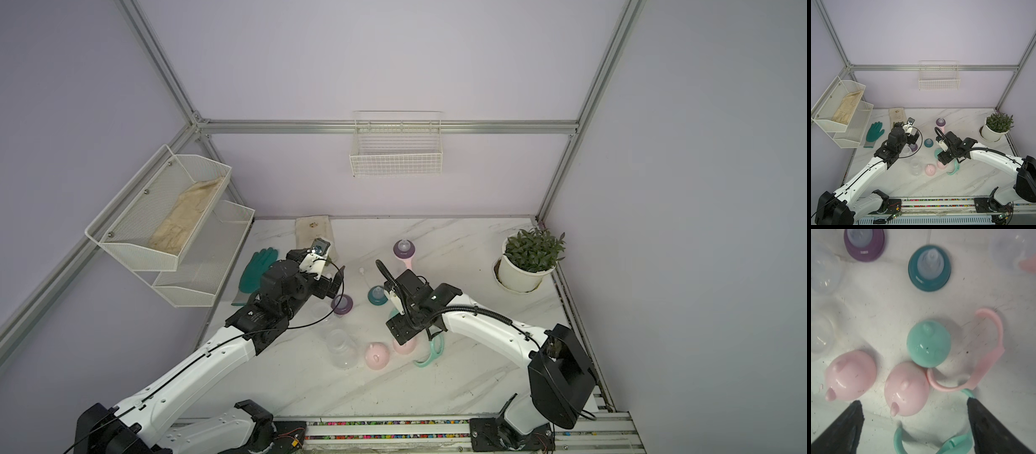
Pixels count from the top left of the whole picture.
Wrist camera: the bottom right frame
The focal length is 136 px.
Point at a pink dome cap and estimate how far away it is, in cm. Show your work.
Position in the image: (906, 388)
Opposite edges: (884, 394), (928, 383)
Size in the image = √((928 − 884)² + (394 − 383)²) = 45 px
Actual size ≈ 6.4 cm
Distance = focal length × actual size ÷ size in the image = 136 × 6.4 ÷ 45 = 19.3 cm
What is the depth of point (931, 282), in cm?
20.9
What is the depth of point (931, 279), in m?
0.206
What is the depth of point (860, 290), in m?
0.236
